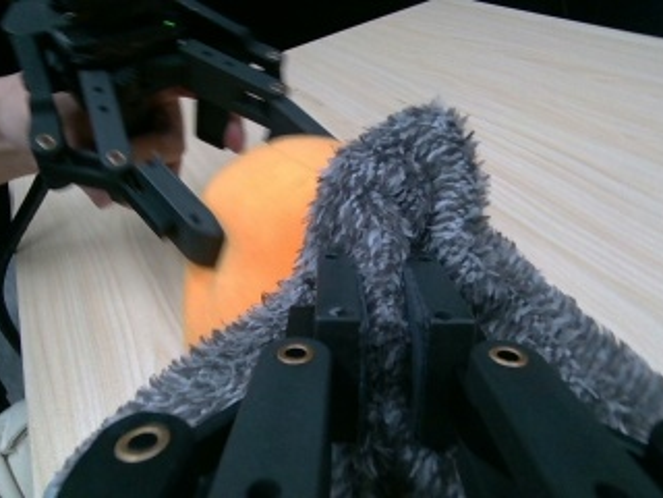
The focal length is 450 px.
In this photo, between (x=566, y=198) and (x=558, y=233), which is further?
(x=566, y=198)

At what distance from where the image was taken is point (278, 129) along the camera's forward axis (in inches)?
7.57

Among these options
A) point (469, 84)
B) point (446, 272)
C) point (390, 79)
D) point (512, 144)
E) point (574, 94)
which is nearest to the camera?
point (446, 272)

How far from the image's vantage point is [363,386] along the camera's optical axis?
0.08 metres

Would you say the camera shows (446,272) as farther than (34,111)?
No

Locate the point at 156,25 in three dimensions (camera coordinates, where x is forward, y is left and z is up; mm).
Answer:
(194, 76, 97)

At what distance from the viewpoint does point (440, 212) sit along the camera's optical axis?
99 millimetres

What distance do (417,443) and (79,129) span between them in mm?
184

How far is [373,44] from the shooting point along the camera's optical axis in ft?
1.80

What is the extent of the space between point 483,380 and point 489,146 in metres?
0.32

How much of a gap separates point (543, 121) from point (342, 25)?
42.0 centimetres

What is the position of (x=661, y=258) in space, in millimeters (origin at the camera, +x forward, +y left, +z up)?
(242, -178, -5)

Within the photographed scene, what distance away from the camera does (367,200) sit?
9.7 centimetres

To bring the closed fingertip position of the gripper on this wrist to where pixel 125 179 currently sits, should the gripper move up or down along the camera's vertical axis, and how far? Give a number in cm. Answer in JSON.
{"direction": "up", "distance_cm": 3.1}

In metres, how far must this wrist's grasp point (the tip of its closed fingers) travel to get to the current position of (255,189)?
0.05

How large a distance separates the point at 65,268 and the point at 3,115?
0.358ft

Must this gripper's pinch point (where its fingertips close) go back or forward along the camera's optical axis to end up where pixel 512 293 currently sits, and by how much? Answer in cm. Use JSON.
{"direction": "back", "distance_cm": 1.8}

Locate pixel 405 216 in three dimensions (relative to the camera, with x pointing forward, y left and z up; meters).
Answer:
(0.098, -0.016, 0.007)

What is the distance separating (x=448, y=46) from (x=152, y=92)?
16.06 inches

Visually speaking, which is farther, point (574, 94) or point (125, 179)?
point (574, 94)

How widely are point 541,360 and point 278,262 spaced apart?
0.08 meters

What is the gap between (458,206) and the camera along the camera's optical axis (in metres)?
0.10

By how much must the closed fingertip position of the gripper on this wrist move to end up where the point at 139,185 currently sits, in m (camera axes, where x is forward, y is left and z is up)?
(0.044, 0.075, 0.029)

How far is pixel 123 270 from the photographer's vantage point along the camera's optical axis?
0.983 feet

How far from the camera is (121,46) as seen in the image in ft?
0.60

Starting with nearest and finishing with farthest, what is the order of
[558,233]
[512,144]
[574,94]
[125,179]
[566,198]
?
[125,179], [558,233], [566,198], [512,144], [574,94]

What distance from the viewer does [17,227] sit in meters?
0.32
